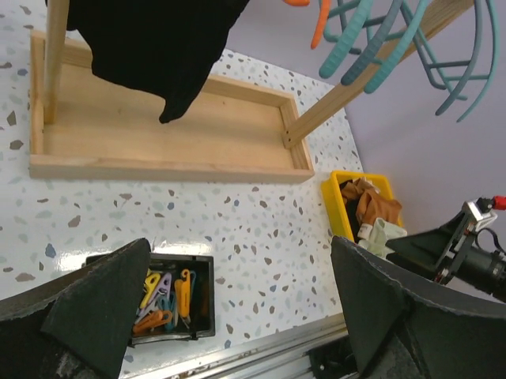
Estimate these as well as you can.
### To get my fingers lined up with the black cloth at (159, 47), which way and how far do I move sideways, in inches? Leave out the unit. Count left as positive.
3.9

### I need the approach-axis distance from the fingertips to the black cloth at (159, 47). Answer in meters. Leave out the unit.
0.266

